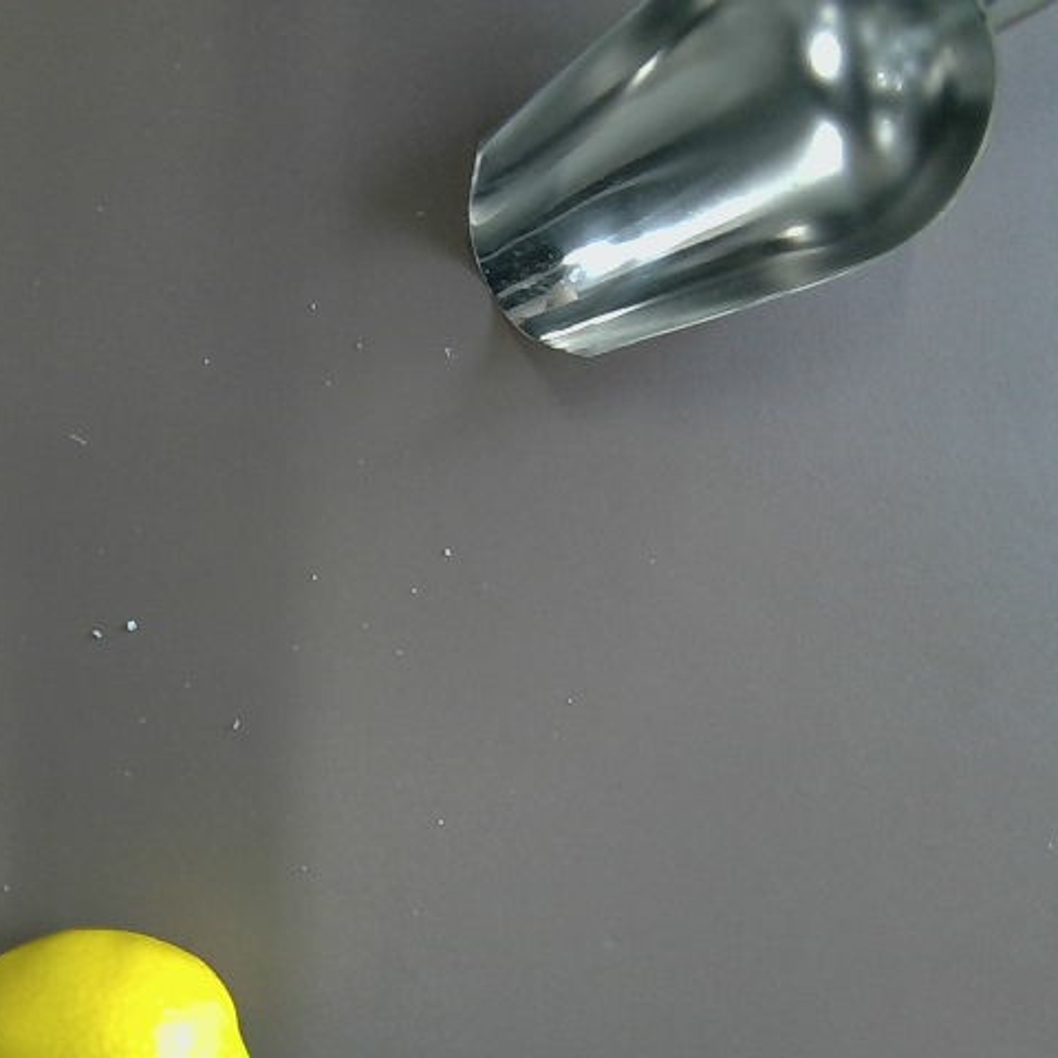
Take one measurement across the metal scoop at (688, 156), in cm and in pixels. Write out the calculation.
Real size ≈ 15.1 cm
Endpoints: (469, 228), (995, 56)
Size in pixels = √((995 − 469)² + (228 − 56)²) = 553 px
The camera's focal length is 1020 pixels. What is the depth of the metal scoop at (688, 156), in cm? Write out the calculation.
Depth = focal length × real size ÷ size in pixels = 1020 × 15.1 ÷ 553 = 27.9 cm
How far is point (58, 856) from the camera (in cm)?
33.1
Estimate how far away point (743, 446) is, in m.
0.326
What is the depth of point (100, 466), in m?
0.324
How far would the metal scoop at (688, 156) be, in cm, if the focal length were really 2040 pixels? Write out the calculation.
Depth = focal length × real size ÷ size in pixels = 2040 × 15.1 ÷ 553 = 55.7 cm
